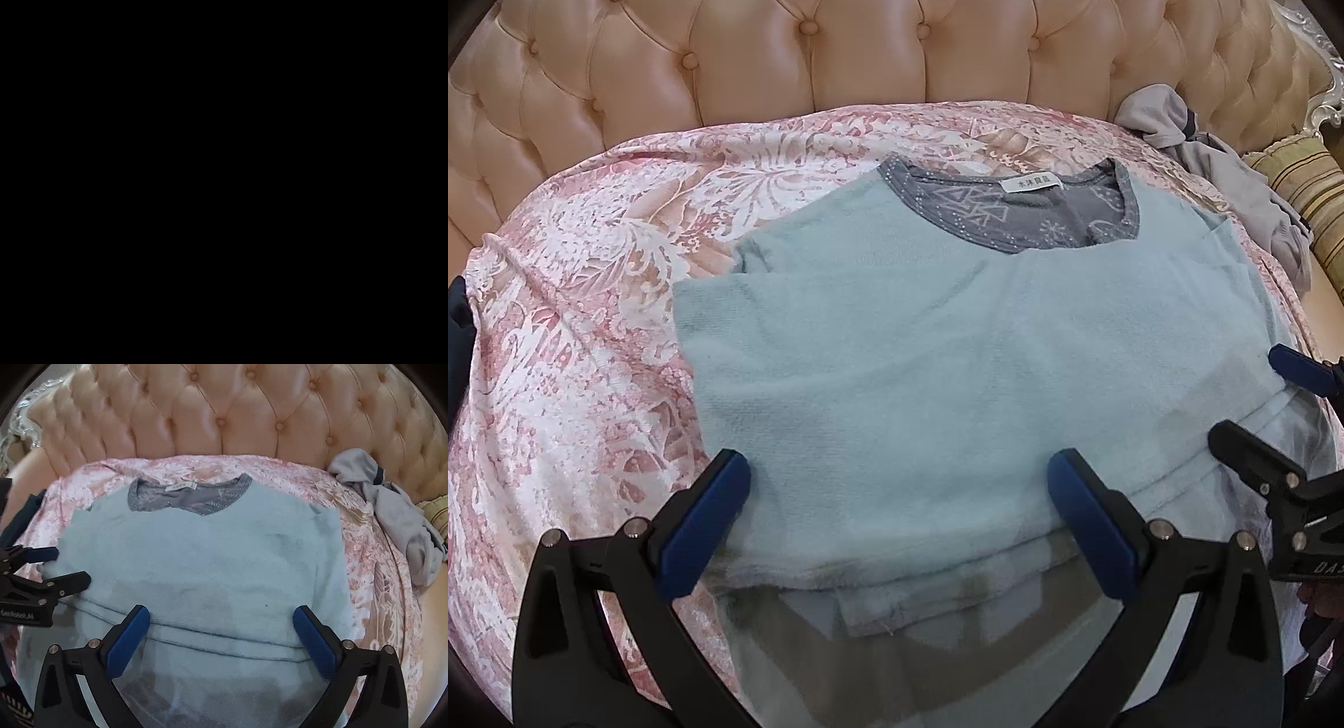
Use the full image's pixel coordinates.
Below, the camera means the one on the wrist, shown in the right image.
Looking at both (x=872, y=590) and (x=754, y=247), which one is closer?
(x=872, y=590)

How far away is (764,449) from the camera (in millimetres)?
113

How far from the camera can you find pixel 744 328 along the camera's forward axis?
0.140 metres

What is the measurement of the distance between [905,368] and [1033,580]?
0.090 meters

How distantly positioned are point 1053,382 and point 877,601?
9.9 centimetres

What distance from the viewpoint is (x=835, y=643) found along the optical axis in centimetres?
9.1

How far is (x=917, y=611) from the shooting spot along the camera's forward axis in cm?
9.7

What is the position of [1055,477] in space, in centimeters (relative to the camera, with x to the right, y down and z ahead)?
(5.1, 3.6, 10.2)

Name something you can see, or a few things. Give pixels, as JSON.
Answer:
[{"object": "striped pillow", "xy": [1313, 207]}, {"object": "pink floral bedspread", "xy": [574, 350]}]

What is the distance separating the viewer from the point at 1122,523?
2.59 inches

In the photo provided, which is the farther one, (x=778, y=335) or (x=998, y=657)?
(x=778, y=335)

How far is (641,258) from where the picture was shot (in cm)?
18.5

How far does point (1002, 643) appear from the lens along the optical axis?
9.2 cm

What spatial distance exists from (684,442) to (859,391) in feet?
0.272

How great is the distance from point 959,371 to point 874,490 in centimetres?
5.2

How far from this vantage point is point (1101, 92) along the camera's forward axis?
35.0 cm

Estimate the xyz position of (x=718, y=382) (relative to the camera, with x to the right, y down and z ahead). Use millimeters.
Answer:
(-68, 7, 125)
